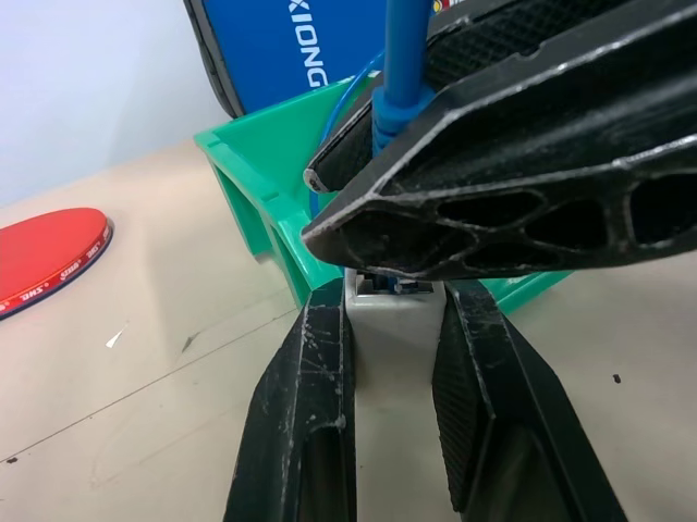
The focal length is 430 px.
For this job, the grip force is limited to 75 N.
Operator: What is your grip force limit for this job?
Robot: The grip force limit is 75 N.
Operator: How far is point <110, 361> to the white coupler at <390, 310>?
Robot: approx. 20.7 centimeters
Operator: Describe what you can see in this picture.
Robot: Black gripper fingers at the bottom hold a white piece while another black gripper holds a blue cable end above it, with a green bin, a red paddle-like object and a blue case on a pale surface behind.
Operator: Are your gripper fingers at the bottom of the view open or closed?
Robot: They are closed on a white piece held between them.
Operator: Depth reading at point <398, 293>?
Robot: approx. 7.3 centimeters
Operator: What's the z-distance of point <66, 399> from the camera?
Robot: approx. 20.8 centimeters
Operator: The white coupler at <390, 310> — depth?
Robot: approx. 7.3 centimeters
